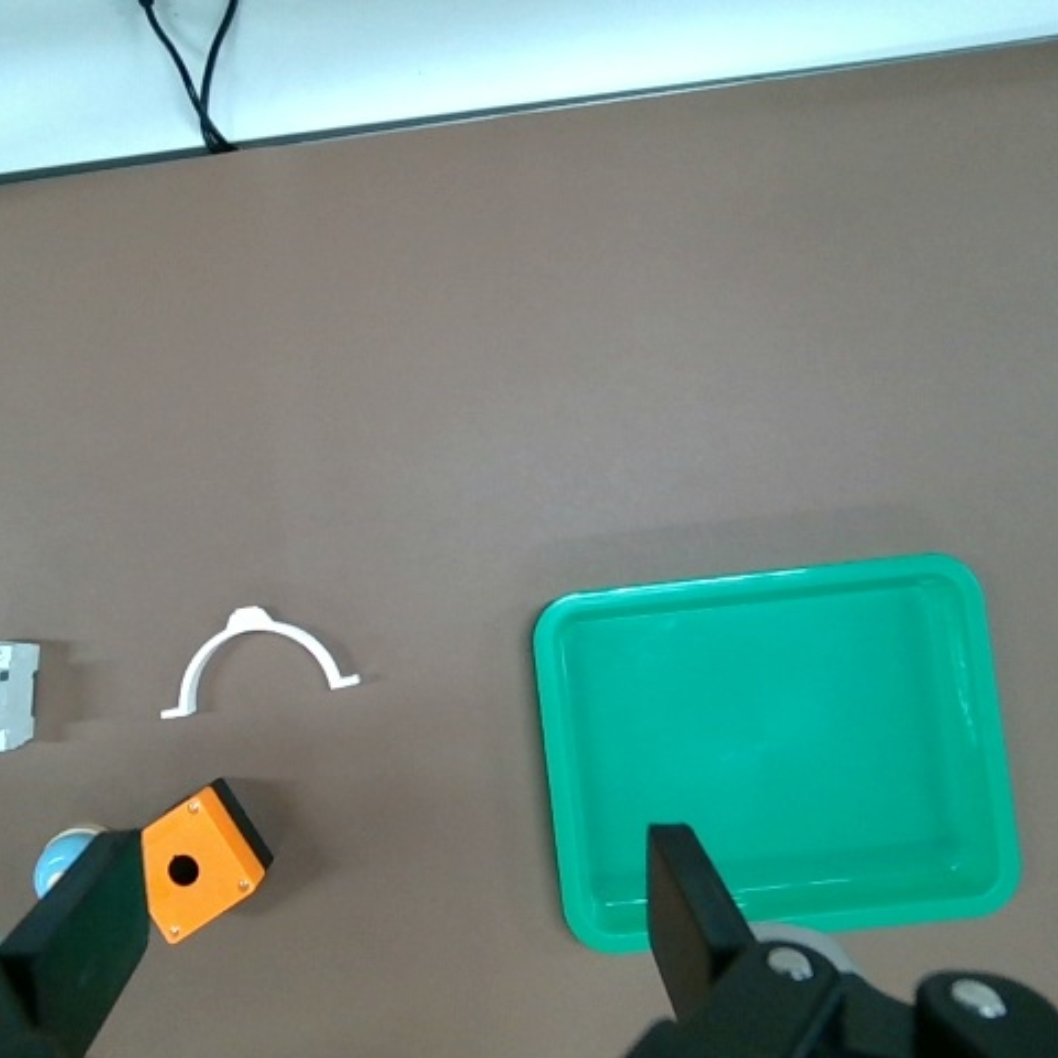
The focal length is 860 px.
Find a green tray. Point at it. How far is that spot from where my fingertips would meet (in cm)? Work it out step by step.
Where the fingertips would meet: pixel (396, 843), depth ~ 16.4 cm
Green tray: pixel (807, 715), depth ~ 64.8 cm
Forward = object depth - fingertip depth = 64.8 - 16.4 = 48.4 cm
Right of the fingertips ~ 28.2 cm
Down from the fingertips ~ 8.0 cm
Total distance = sqrt(forward**2 + right**2 + down**2) = sqrt(48.4**2 + 28.2**2 + 8.0**2) = 56.6 cm
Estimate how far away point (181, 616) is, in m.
0.663
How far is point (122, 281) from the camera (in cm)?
67.9
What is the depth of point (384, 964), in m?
0.646
